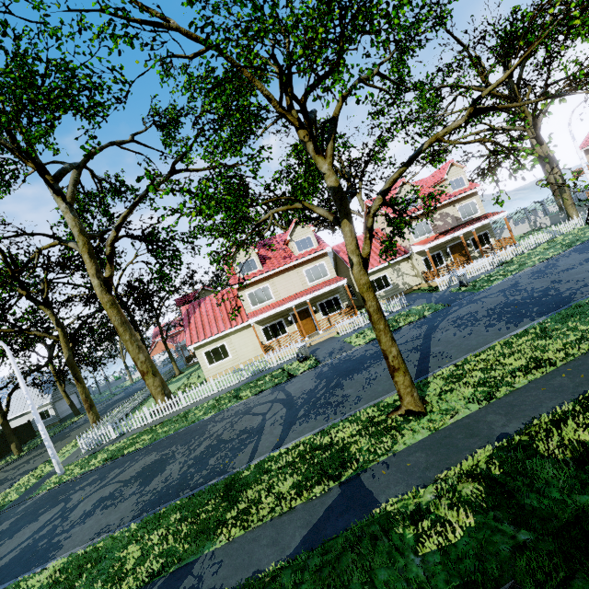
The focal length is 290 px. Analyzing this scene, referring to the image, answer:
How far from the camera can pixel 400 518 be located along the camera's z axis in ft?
16.3

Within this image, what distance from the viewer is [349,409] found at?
32.6 ft

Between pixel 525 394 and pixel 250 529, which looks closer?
pixel 250 529

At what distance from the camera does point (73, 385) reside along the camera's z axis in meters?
44.1

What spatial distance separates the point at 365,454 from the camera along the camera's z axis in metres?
7.12

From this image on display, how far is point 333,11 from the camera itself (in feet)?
17.2

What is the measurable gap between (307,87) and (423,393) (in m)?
8.66

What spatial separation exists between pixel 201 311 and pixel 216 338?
3.31 m

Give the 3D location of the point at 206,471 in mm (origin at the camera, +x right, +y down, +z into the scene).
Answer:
(-2910, 5865, 9750)

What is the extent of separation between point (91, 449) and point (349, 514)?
19603mm

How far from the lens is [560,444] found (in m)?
4.97

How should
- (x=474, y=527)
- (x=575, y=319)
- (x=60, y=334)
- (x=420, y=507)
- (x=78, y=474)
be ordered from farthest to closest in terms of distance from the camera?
(x=60, y=334)
(x=78, y=474)
(x=575, y=319)
(x=420, y=507)
(x=474, y=527)

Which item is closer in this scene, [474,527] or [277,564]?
[474,527]

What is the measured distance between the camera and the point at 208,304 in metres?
26.0

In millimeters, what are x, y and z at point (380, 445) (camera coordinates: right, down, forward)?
(2099, 3693, 7184)

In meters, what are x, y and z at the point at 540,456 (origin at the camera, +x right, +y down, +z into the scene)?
(4.25, 2.79, 5.08)

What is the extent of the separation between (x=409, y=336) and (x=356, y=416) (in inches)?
284

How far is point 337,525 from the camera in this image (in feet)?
17.7

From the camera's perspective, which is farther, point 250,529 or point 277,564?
point 250,529

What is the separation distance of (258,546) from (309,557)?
1.23 m

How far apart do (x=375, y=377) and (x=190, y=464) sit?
7.65 m

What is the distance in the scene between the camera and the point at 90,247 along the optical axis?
20078mm

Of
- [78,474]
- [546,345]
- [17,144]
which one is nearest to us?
[546,345]
